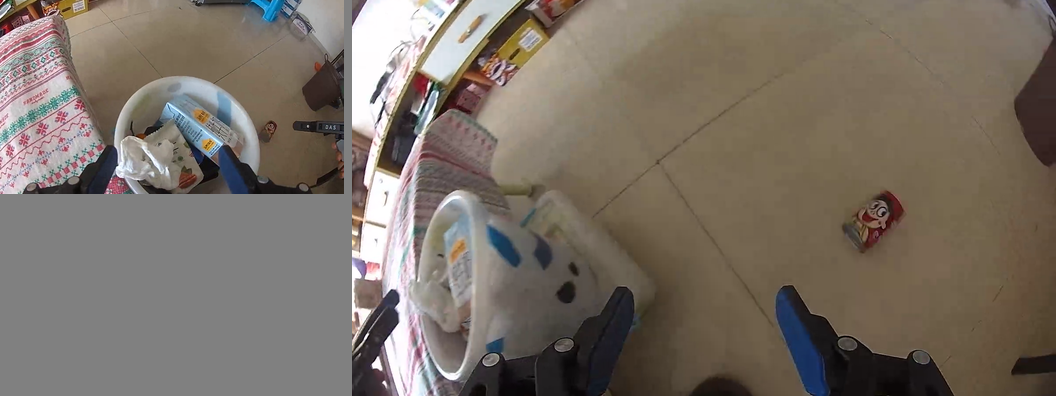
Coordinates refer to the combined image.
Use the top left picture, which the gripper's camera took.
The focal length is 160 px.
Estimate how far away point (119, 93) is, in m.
0.545
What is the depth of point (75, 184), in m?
0.065
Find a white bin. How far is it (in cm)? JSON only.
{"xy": [249, 150], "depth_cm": 19.5}
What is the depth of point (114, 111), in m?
0.509
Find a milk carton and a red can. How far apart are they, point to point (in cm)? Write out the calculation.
Milk carton: pixel (197, 124), depth ≈ 19.7 cm
Red can: pixel (268, 130), depth ≈ 57.3 cm
Gap across the image ≈ 40.0 cm
Depth gap = 57.3 - 19.7 = 37.6 cm
Distance = √(gap across the image² + depth gap²) = √(40.0² + 37.6²) = 54.9 cm
